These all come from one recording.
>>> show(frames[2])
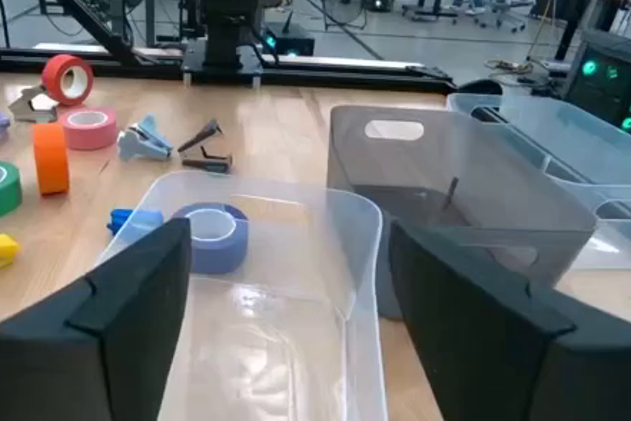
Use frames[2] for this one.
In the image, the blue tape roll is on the left.
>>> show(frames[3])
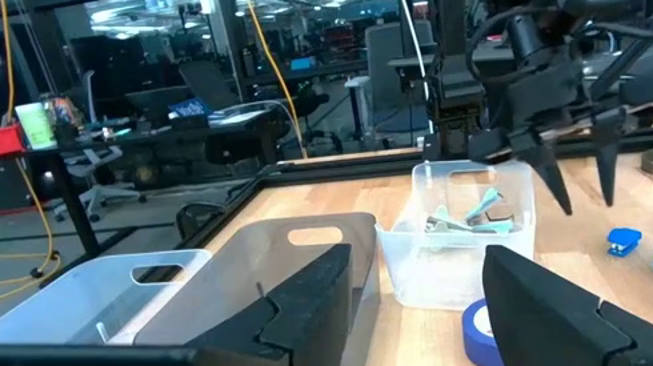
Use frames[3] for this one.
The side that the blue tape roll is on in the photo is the right.
